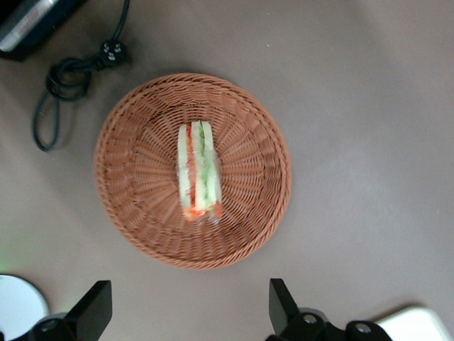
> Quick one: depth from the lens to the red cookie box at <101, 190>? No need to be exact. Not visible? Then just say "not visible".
not visible
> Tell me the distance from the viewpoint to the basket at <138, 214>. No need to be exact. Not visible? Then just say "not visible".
46 centimetres
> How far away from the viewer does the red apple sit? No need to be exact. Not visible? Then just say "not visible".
not visible
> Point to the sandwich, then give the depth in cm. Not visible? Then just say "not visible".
<198, 173>, 35 centimetres
